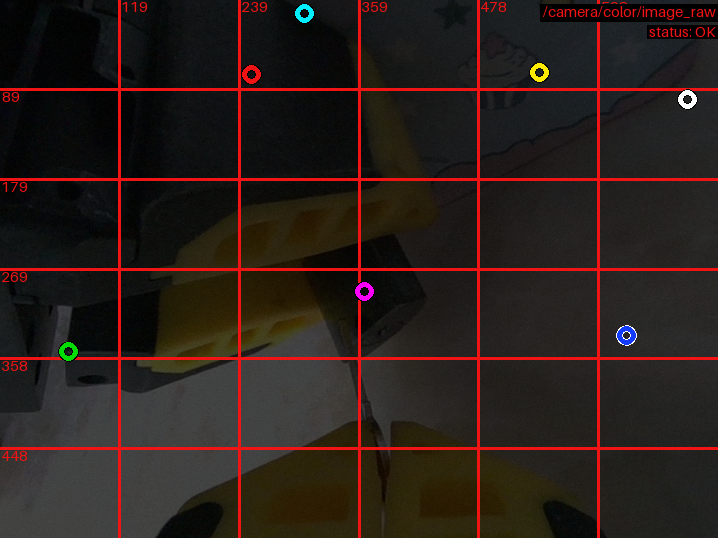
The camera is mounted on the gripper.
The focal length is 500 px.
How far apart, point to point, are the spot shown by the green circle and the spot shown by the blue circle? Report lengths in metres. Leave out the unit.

0.11

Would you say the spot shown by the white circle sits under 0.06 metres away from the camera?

No.

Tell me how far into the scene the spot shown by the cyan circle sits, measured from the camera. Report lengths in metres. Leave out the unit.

0.09

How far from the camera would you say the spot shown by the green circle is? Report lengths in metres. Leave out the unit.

0.09

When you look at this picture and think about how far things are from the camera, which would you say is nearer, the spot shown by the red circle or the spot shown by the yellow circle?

spot shown by the red circle

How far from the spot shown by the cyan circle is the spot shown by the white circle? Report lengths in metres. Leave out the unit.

0.08

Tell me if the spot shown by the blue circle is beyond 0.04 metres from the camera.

Yes.

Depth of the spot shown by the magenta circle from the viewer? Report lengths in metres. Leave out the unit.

0.11

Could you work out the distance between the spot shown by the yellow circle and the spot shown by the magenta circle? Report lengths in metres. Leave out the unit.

0.06

